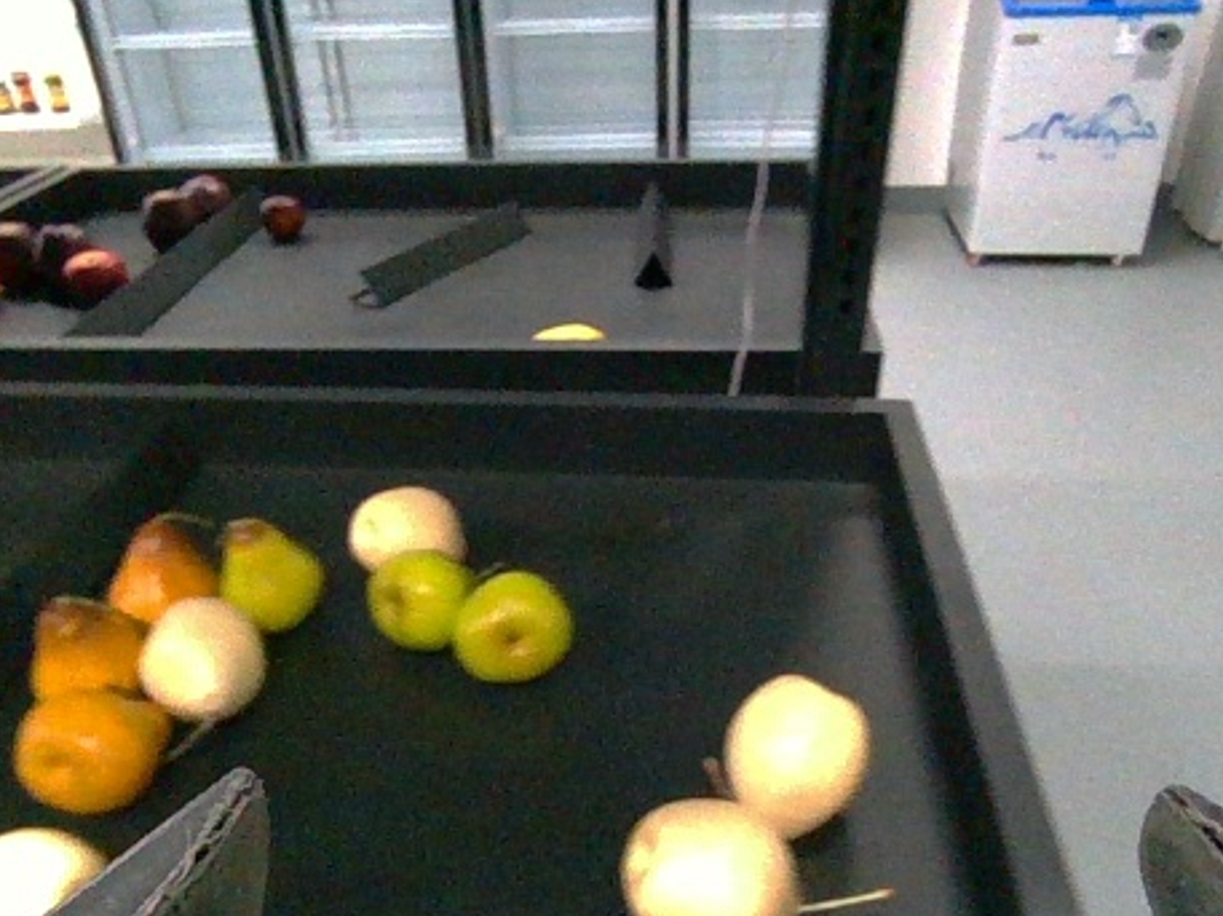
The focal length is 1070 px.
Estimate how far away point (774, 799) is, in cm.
57.8
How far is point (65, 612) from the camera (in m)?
0.703
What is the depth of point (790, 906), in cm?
52.3
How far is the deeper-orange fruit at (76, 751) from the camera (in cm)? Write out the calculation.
Actual span ≈ 8.3 cm
Endpoints: (14, 751), (161, 751)
Apparent span = 161 - 14 = 147 px
Depth = focal length · actual span / apparent span = 1070 · 8.3 / 147 = 60.4 cm
